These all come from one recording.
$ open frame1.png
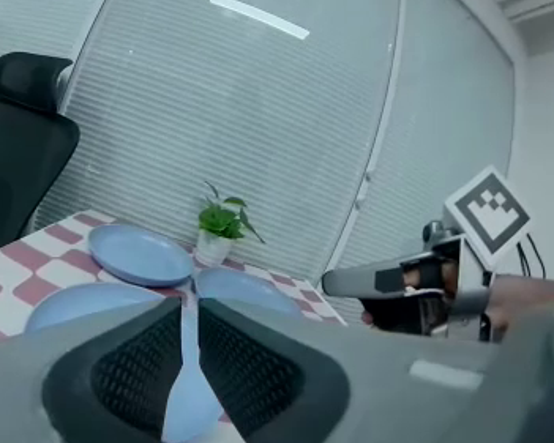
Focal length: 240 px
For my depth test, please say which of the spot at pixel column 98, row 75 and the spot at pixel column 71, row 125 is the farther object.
The spot at pixel column 98, row 75 is the more distant one.
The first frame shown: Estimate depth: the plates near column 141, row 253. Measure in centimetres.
That's 50.5 centimeters.
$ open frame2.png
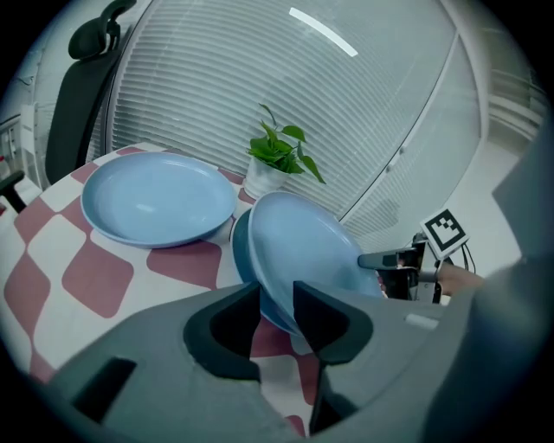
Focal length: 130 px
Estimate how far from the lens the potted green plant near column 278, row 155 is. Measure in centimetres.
The camera is 26.8 centimeters from the potted green plant near column 278, row 155.
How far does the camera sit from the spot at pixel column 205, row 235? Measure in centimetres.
It's roughly 17.5 centimeters from the lens.
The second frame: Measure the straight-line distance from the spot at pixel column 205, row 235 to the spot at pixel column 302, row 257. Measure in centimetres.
roughly 14.1 centimeters
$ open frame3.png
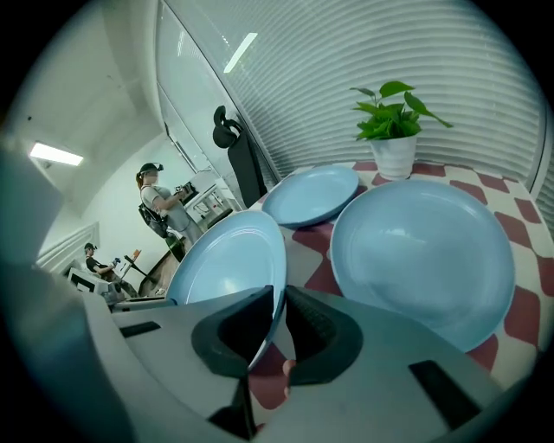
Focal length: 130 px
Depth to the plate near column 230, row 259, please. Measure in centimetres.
It's about 19.2 centimeters away.
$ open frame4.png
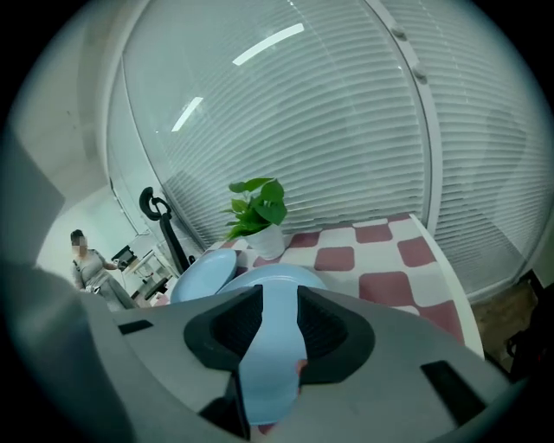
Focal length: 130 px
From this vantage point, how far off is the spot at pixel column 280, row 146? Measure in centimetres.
It's about 31.7 centimeters away.
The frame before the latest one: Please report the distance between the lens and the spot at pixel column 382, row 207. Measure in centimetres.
I'd estimate 18.4 centimeters.
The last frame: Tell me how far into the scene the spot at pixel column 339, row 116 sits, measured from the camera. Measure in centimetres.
23.1 centimeters.
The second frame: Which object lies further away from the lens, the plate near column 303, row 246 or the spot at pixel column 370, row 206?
The spot at pixel column 370, row 206, by depth.
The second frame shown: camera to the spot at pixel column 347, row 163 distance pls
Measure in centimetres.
The depth is 45.3 centimeters.
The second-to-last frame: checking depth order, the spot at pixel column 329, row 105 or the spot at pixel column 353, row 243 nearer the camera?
The spot at pixel column 353, row 243 is closest.
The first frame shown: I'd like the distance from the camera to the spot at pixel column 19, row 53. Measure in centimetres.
Maybe 31.9 centimeters.
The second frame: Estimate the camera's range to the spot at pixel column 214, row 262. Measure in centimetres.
The camera is 15.3 centimeters from the spot at pixel column 214, row 262.
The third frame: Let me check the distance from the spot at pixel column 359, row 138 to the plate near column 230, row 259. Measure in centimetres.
That's roughly 33.1 centimeters.
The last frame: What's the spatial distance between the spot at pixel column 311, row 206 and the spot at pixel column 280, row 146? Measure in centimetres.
Close to 19.0 centimeters.
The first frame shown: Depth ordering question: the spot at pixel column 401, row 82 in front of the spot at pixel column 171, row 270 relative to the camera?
no
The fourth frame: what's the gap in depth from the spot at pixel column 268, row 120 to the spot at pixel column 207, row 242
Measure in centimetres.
Something like 47.4 centimeters.
